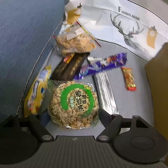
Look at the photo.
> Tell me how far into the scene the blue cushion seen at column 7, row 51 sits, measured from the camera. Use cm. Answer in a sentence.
The distance from the camera to the blue cushion seen at column 7, row 51 comes out to 8.1 cm.
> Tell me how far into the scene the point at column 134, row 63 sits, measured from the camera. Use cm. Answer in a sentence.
The distance from the camera to the point at column 134, row 63 comes out to 28.0 cm.
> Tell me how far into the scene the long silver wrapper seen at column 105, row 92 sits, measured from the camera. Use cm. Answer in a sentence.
The distance from the camera to the long silver wrapper seen at column 105, row 92 comes out to 20.1 cm.
